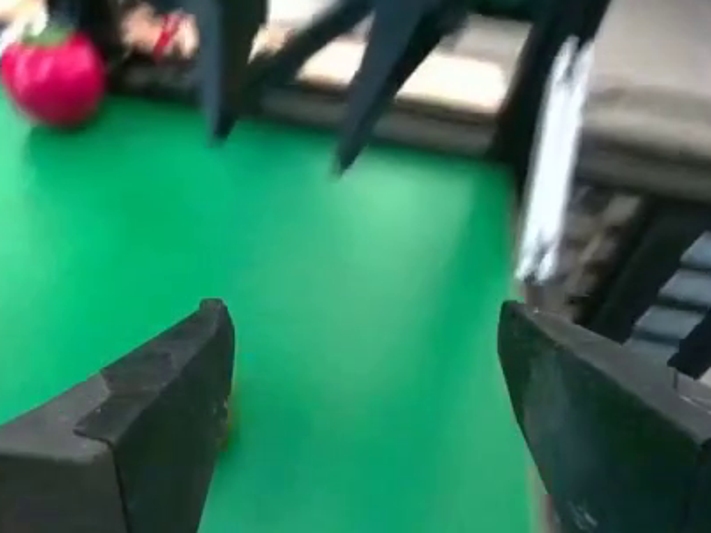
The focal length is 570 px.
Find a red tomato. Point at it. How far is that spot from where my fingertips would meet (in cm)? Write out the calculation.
Where the fingertips would meet: pixel (370, 324), depth ≈ 11.0 cm
Red tomato: pixel (52, 66), depth ≈ 40.4 cm
Forward = object depth - fingertip depth = 40.4 - 11.0 = 29.4 cm
Right of the fingertips ≈ -19.9 cm
Down from the fingertips ≈ -13.2 cm
Total distance = √(forward² + right² + down²) = √(29.4² + (-19.9)² + (-13.2)²) = 37.9 cm
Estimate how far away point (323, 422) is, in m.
0.272
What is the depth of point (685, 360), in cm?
50.5
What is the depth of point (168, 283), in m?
0.329
